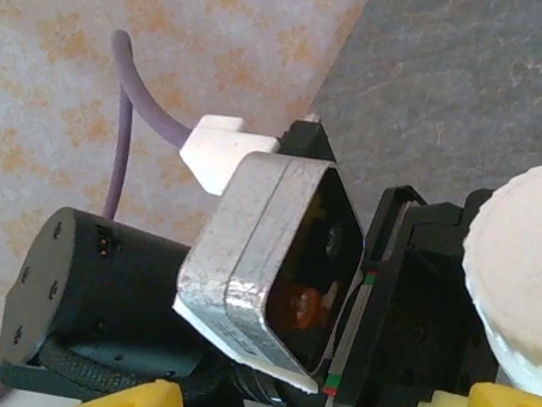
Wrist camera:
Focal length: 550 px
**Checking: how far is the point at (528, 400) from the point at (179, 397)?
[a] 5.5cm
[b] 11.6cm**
[a]

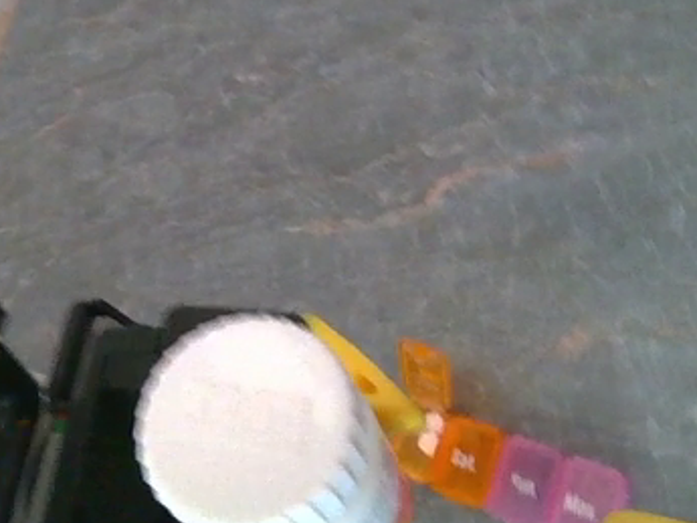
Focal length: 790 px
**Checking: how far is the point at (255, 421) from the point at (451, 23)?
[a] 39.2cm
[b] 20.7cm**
[a]

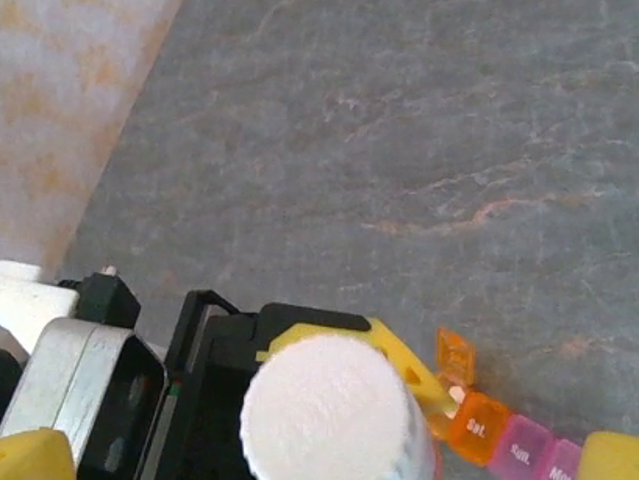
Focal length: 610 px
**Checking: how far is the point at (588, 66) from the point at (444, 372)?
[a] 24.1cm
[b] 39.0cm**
[a]

